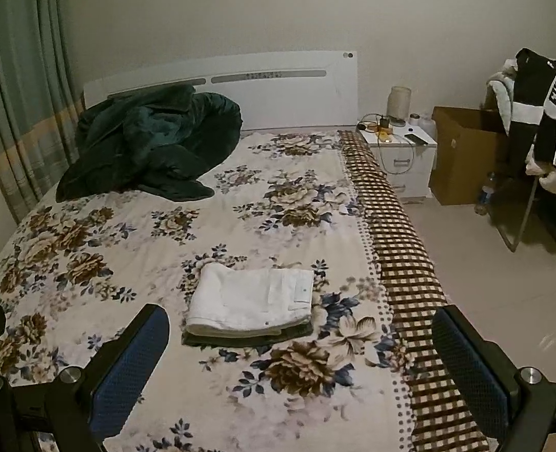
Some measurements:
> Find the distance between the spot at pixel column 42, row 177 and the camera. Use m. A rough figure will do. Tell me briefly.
Roughly 1.8 meters from the viewpoint.
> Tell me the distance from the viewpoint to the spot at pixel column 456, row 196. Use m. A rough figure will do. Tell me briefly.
2.1 meters, roughly.
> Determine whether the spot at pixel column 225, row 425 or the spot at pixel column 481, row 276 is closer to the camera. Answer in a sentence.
The spot at pixel column 225, row 425 is closer to the camera.
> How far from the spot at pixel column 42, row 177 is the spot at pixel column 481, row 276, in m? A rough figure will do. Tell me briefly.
About 3.1 meters, straight-line.
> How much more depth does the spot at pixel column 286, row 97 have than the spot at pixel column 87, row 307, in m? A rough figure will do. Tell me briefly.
Something like 1.1 meters.
